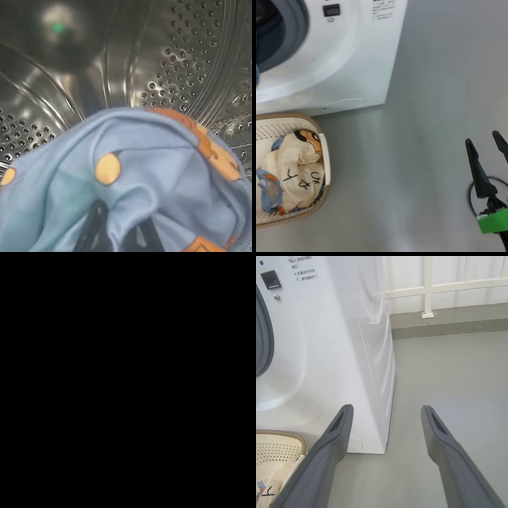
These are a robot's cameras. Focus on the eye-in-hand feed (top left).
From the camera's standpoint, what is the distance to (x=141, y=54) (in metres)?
0.441

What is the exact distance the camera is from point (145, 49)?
0.440m

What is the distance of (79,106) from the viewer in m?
0.443

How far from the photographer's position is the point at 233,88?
0.452 m

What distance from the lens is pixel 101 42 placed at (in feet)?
1.373

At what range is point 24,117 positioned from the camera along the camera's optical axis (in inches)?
17.20

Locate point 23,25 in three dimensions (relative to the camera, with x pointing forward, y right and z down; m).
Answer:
(0.389, -0.124, -0.120)

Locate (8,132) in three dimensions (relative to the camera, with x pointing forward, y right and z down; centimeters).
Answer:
(43.6, -16.2, 1.0)

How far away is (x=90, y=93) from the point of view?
17.33 inches

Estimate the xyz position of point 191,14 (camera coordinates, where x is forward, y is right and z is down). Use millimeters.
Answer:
(433, 87, -148)

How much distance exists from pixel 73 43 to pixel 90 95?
0.071 meters

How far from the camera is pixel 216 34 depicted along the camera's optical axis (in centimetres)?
44.9

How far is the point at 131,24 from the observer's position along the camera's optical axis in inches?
16.48

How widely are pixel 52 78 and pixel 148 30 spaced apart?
5.55 inches
